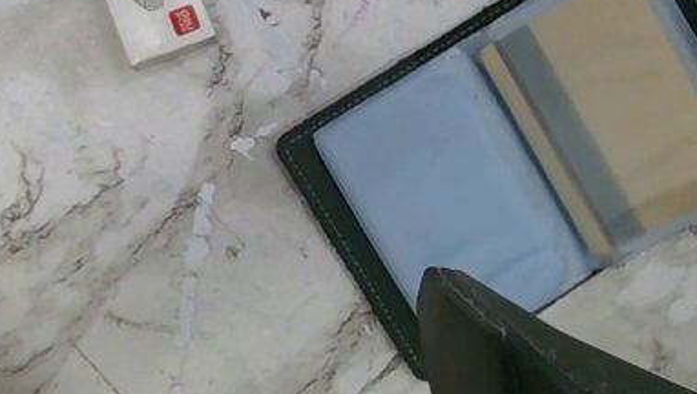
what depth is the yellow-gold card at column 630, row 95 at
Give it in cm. 27.7 centimeters.
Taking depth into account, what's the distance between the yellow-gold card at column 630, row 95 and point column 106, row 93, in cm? 17.7 centimeters.
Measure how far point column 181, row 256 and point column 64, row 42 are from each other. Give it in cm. 8.5 centimeters.
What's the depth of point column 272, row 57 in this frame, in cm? 27.5 centimeters.
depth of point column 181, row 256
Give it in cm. 27.7 centimeters.
